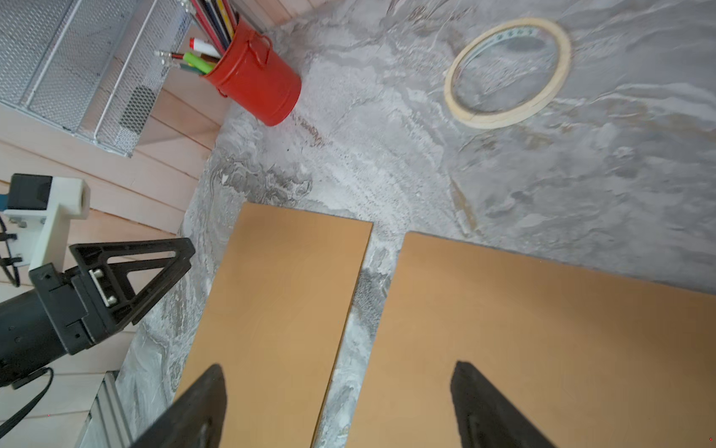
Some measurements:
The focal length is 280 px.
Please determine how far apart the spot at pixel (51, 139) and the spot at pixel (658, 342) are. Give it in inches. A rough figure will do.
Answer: 28
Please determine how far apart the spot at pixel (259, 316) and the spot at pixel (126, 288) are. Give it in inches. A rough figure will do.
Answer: 6
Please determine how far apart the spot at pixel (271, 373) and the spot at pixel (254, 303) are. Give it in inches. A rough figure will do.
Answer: 3
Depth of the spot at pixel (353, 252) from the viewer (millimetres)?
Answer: 286
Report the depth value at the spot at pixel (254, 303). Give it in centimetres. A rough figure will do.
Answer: 35
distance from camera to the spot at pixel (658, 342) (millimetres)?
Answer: 157
